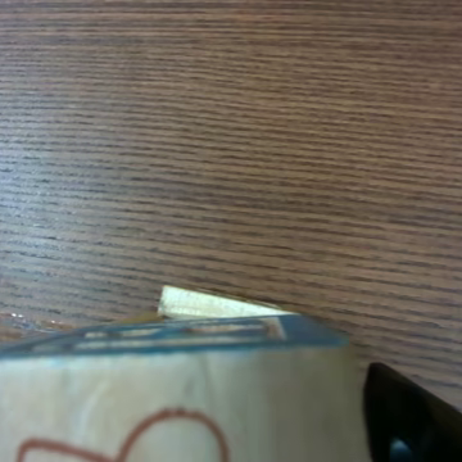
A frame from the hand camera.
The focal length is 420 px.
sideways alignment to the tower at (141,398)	left: 8 mm
